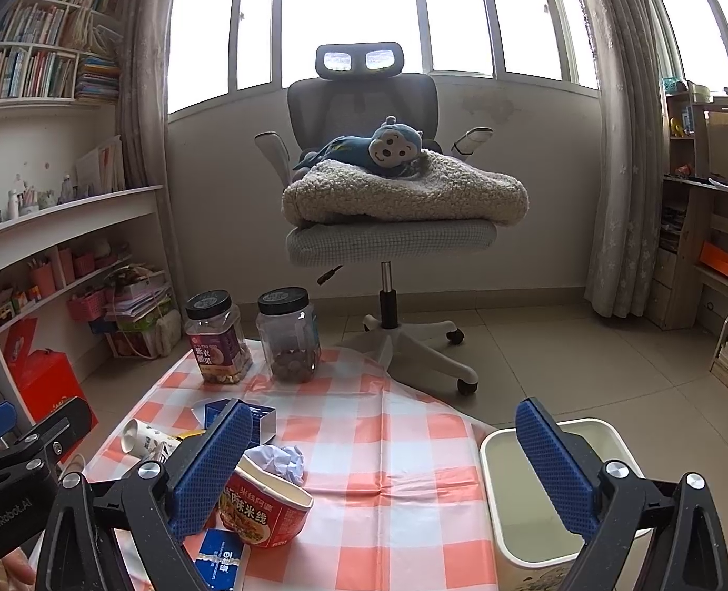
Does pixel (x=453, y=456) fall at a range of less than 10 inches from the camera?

no

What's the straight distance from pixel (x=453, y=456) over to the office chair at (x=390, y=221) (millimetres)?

468 millimetres

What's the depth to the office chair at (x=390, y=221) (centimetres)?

66 centimetres

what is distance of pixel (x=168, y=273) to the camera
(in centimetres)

137 centimetres

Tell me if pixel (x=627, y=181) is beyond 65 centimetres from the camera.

yes

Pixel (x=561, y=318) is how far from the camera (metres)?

1.27 metres

